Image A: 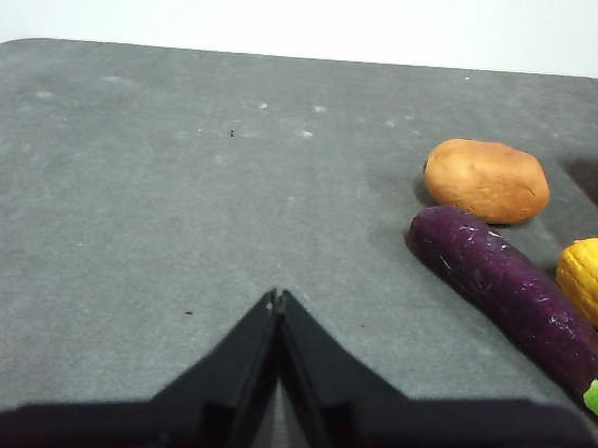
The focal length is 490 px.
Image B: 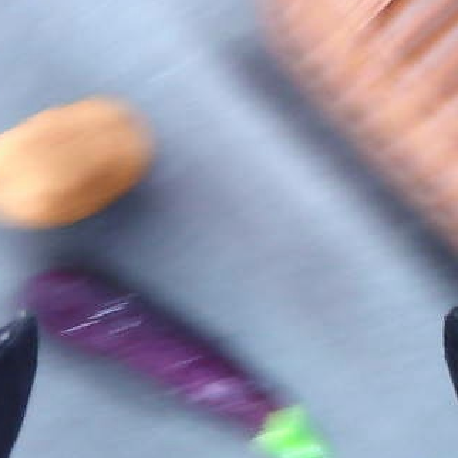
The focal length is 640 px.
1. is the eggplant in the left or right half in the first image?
Right.
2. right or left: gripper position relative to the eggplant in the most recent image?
Right.
